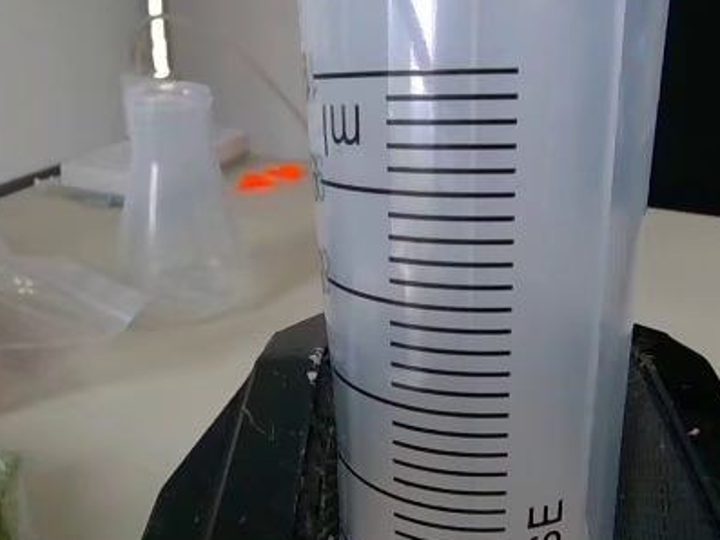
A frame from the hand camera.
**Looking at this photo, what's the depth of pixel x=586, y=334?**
69 millimetres

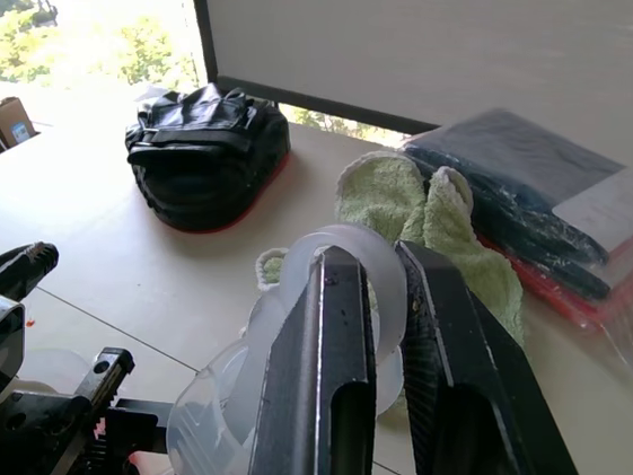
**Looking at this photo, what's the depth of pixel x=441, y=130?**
496 millimetres

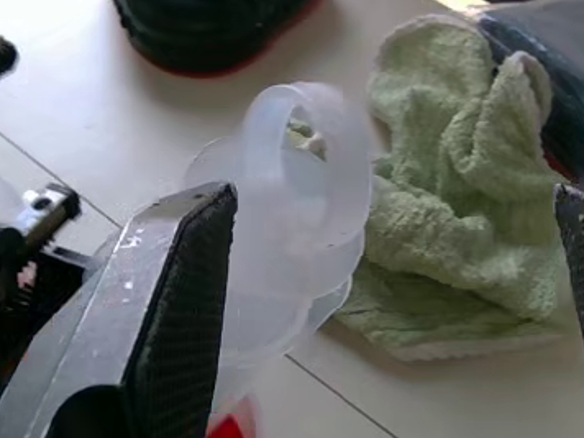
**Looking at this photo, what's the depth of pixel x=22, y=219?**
223 millimetres

